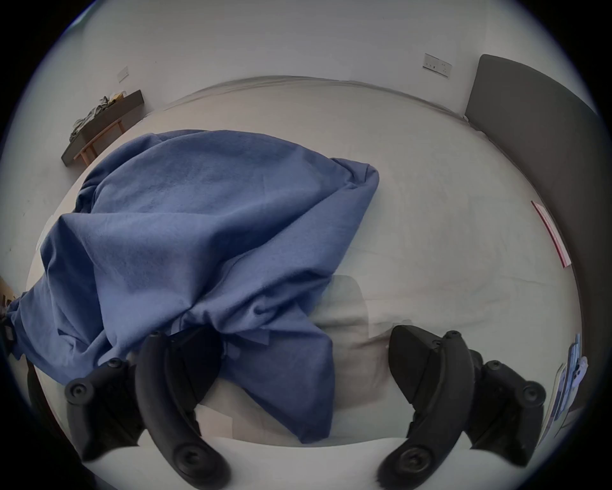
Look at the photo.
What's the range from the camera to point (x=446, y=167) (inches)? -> ~8.2 in
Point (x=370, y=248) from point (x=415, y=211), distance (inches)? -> ~2.8 in
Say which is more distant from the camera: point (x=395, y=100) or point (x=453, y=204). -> Point (x=395, y=100)
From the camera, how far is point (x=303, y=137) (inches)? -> ~8.9 in
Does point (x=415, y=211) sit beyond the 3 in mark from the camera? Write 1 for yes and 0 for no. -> 1
